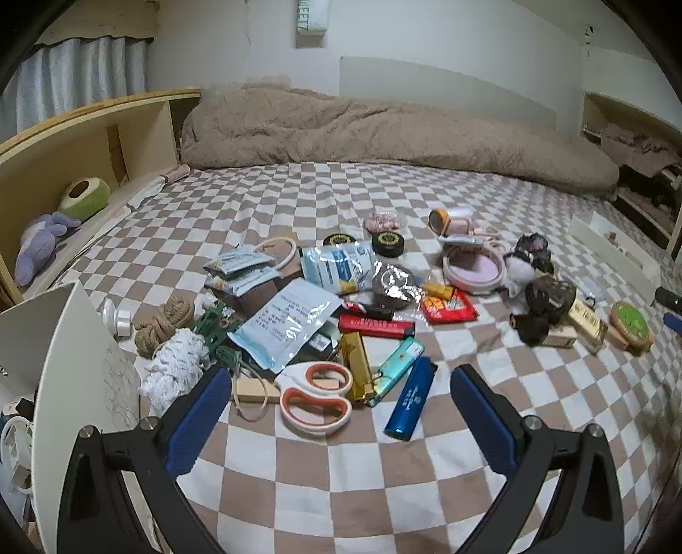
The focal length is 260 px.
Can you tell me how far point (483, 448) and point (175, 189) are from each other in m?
0.77

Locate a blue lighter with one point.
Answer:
[411, 398]

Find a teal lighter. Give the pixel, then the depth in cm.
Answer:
(397, 364), 22.8 cm

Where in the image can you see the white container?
(73, 375)

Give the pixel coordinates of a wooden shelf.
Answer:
[85,140]

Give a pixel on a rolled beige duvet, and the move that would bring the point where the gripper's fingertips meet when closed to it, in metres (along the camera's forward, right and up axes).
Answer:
[384,132], offset (0.597, 0.148, 0.555)

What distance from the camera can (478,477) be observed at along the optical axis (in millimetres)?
142

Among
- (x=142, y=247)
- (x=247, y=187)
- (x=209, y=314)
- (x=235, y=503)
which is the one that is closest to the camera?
(x=235, y=503)

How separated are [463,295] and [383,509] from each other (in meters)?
0.25

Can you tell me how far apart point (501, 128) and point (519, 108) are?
42.1 cm

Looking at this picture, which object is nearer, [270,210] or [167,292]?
[167,292]

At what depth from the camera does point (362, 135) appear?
722mm

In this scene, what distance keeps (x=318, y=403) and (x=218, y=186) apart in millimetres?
589

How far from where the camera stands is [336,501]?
13.9 centimetres

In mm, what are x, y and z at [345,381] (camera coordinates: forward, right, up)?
(207, 6, -73)

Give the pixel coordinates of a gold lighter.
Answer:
(357, 370)

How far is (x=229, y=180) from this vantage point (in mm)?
611

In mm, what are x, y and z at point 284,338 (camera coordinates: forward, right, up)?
(227, -48, -41)

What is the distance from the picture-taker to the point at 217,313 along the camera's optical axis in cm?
22.7

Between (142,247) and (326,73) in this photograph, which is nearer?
(142,247)

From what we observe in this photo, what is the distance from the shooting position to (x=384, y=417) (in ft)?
0.64

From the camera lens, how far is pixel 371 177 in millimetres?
632

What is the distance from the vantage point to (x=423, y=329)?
26.6cm
